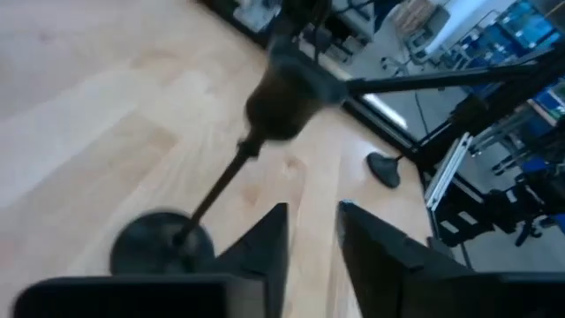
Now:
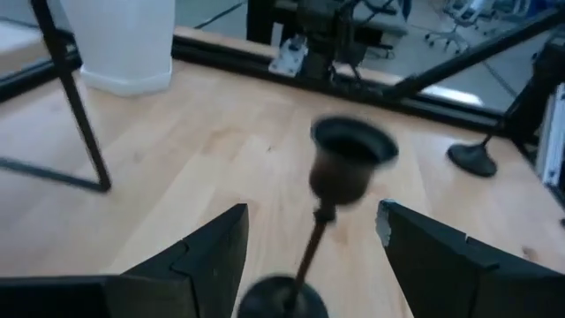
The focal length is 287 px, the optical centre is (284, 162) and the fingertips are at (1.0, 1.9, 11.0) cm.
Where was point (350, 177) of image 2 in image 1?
[289, 111]
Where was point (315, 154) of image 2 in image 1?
[261, 77]
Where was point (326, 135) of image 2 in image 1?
[278, 60]
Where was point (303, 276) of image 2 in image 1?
[200, 215]
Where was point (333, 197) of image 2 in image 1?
[263, 128]
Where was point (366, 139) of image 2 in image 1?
[315, 81]
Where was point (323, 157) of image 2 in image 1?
[268, 78]
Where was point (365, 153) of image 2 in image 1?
[310, 93]
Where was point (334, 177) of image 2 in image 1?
[273, 105]
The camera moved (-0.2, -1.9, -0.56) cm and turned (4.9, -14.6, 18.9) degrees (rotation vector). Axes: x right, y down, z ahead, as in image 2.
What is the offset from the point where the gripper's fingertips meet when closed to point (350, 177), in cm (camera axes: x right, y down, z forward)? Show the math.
In image 1: (289, 111)
Lens distortion: small
Without the rotation = (289, 111) rotated by (-4.9, 14.6, -18.9) degrees = (349, 124)
Parallax in y = 124 - 177 = -53 px
Pixels from centre = 124 - 162 = -38 px
Depth = (focal length · move down - pixels from centre · move ahead) / parallax = (287 · (-1.9) - (-38) · (-0.56)) / (-53) = (-545.3 - 21.28) / (-53) = -566.58 / (-53) = 10.7 cm
Right of the camera = (x - centre x) · depth / focal length = (350 - 284) · 10.7 / 287 = 2.5 cm
Down from the camera = (y - centre y) · depth / focal length = (177 - 162) · 10.7 / 287 = 0.6 cm
Offset = (right, down, depth) - fingertips = (2.5, 0.6, 10.7) - (1.0, 1.9, 11.0) = (1.5, -1.3, -0.3) cm
If I closed now, would that point be between the fingertips? maybe
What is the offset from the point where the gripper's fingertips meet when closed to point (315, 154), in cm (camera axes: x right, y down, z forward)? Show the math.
In image 1: (261, 77)
Lens distortion: small
Without the rotation = (261, 77) rotated by (-4.9, 14.6, -18.9) degrees = (311, 103)
Parallax in y = 103 - 154 = -51 px
Pixels from centre = 103 - 162 = -59 px
Depth = (focal length · move down - pixels from centre · move ahead) / parallax = (287 · (-1.9) - (-59) · (-0.56)) / (-51) = (-545.3 - 33.04) / (-51) = -578.34 / (-51) = 11.3 cm
Right of the camera = (x - centre x) · depth / focal length = (315 - 284) · 11.3 / 287 = 1.2 cm
Down from the camera = (y - centre y) · depth / focal length = (154 - 162) · 11.3 / 287 = -0.3 cm
Offset = (right, down, depth) - fingertips = (1.2, -0.3, 11.3) - (1.0, 1.9, 11.0) = (0.2, -2.2, 0.3) cm
If I closed now, would that point be between the fingertips? no
